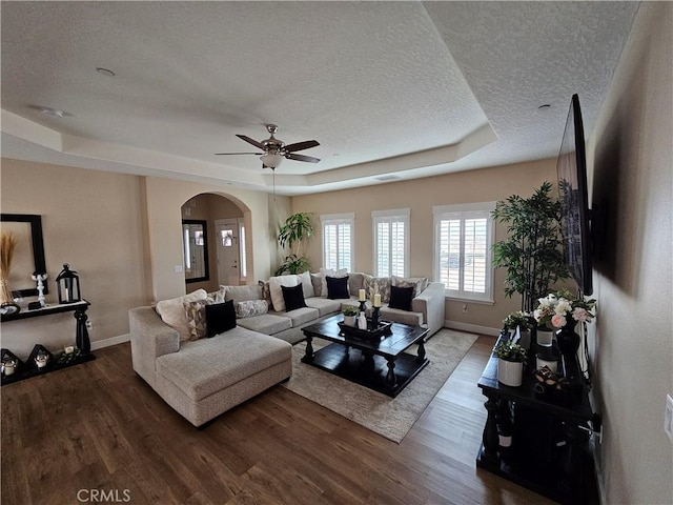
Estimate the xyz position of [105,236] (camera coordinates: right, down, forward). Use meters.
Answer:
(-3.63, -0.26, 4.45)

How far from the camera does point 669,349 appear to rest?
0.89 metres

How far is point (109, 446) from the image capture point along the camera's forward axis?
2287mm

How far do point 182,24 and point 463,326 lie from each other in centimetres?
520

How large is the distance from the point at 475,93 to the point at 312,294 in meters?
4.35

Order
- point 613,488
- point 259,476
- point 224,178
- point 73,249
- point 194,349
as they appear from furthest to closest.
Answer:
point 224,178 > point 73,249 > point 194,349 > point 259,476 > point 613,488

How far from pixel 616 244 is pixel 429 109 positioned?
204cm

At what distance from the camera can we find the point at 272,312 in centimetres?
455

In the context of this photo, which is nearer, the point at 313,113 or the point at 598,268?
the point at 598,268

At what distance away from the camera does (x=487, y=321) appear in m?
4.70

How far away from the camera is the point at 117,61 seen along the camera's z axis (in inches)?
79.5

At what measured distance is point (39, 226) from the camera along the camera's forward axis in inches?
151

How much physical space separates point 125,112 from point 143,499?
3.30 m

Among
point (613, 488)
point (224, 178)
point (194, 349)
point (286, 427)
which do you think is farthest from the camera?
point (224, 178)

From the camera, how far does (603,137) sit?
7.21 feet

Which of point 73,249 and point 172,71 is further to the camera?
point 73,249

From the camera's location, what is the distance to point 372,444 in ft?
7.49

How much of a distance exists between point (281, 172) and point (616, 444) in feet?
18.6

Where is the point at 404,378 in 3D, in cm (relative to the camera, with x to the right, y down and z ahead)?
(77, 143, 321)

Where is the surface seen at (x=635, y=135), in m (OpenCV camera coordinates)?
(1.40, -0.55, 1.32)

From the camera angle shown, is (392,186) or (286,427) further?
(392,186)

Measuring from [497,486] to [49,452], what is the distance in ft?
11.0

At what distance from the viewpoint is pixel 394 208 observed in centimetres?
562
